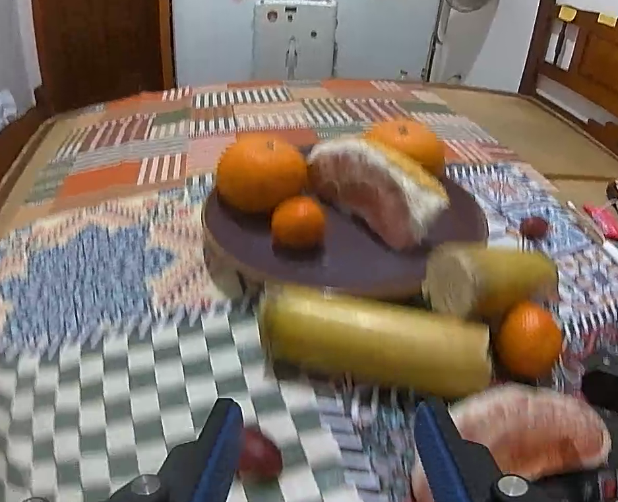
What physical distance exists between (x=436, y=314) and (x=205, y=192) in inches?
8.96

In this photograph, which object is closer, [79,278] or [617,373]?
[617,373]

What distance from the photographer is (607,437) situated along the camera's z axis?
142 millimetres

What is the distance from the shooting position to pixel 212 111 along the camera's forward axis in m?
1.03

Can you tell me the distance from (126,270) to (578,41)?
5.579 ft

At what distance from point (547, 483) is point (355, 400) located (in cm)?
10.0

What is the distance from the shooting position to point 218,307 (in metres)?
0.23

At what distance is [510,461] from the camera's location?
13.5 cm

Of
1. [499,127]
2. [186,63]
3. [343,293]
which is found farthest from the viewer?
[186,63]

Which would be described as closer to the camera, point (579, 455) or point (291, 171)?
point (579, 455)

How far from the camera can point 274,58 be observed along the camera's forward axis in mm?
1657

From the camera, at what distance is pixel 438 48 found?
1.91 meters

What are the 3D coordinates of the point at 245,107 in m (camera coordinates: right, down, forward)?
(-0.174, -0.395, 1.052)

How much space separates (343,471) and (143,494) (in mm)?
105

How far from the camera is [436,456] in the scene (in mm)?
85

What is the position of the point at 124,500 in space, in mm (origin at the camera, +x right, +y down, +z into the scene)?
(-38, 49, 64)

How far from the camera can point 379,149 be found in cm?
25.9

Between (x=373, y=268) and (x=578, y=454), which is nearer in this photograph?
(x=578, y=454)

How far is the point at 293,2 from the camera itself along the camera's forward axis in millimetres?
1504

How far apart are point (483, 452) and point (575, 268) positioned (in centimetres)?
25.5

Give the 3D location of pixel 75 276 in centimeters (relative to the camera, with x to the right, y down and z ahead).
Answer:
(-16.4, 1.3, 25.1)

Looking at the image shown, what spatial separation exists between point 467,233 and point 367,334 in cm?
13.0

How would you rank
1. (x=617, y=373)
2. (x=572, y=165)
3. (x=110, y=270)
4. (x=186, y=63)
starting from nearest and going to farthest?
(x=617, y=373) → (x=110, y=270) → (x=572, y=165) → (x=186, y=63)
